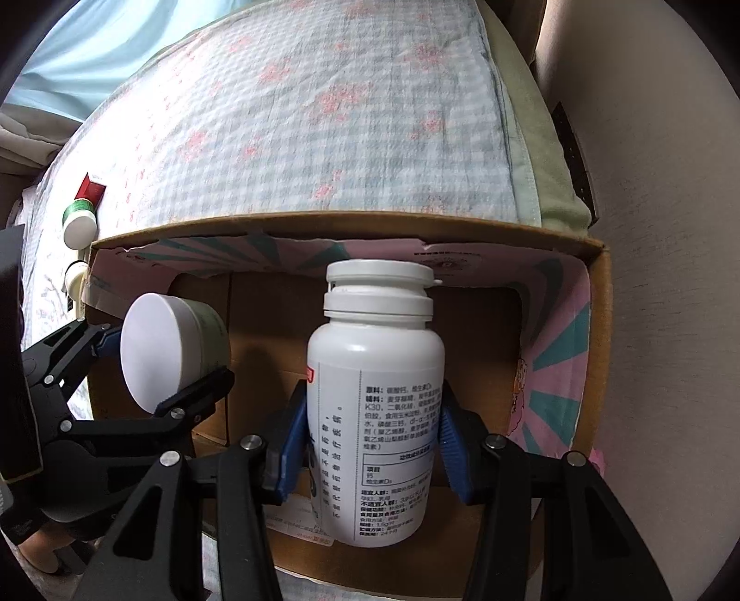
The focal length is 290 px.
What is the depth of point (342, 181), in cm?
20.0
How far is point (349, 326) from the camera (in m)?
0.09
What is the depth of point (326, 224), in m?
0.10
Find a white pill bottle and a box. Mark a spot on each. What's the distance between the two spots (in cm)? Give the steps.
White pill bottle: pixel (375, 402), depth ≈ 8.5 cm
Box: pixel (597, 347), depth ≈ 7.7 cm
Offset across the image ≈ 8.0 cm
Depth offset = 8.5 - 7.7 = 0.8 cm
Total distance = √(offset across the image² + depth offset²) = √(8.0² + 0.8²) = 8.0 cm
